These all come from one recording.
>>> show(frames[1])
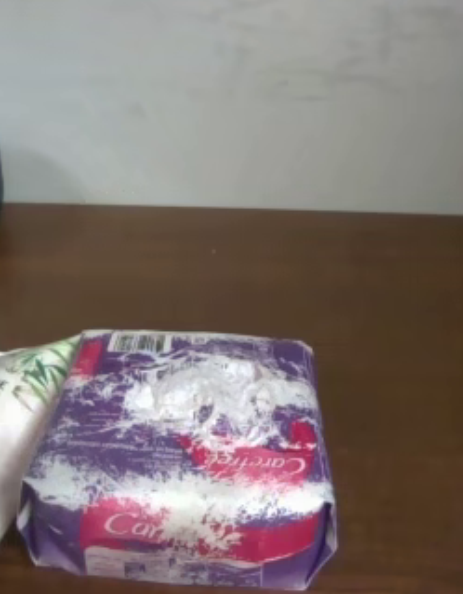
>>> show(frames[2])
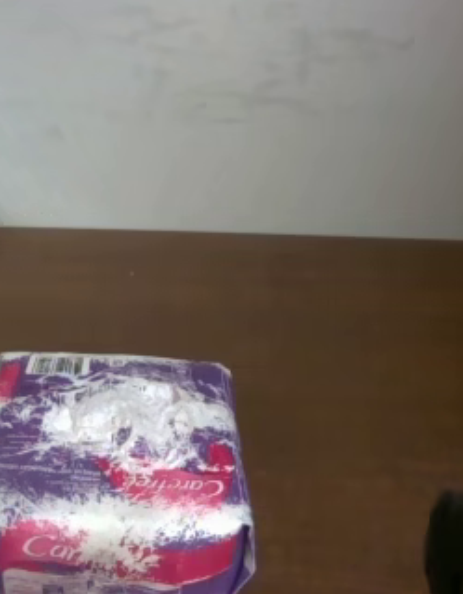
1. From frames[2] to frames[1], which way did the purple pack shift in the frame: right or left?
Right
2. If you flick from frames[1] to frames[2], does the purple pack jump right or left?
Left
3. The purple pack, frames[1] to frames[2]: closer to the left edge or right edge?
Left edge
